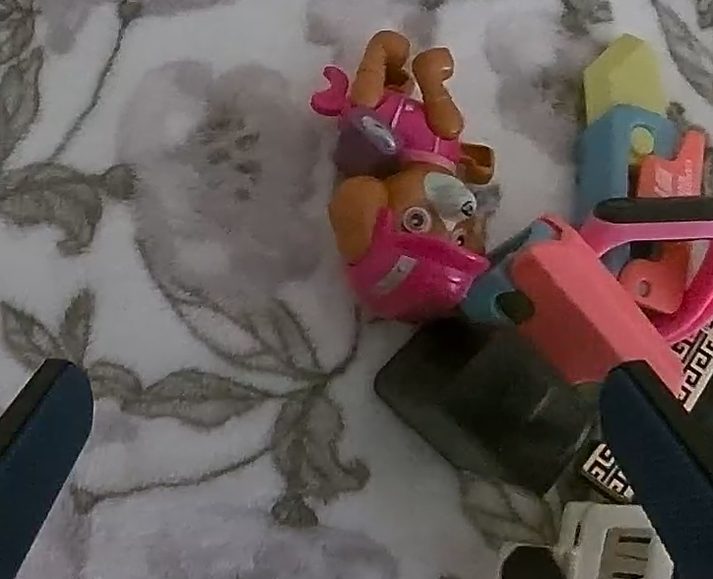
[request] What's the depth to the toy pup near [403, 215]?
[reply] 15.5 cm.
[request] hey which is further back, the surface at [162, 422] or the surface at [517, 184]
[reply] The surface at [517, 184].
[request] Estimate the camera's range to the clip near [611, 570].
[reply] 16.1 cm.
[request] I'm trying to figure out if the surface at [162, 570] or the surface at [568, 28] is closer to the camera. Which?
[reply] The surface at [162, 570].
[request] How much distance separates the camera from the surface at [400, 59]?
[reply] 17.1 cm.
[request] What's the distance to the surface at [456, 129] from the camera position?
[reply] 16.8 cm.
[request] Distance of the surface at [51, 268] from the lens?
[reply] 16.2 cm.
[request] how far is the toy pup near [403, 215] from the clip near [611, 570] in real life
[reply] 12.6 cm.
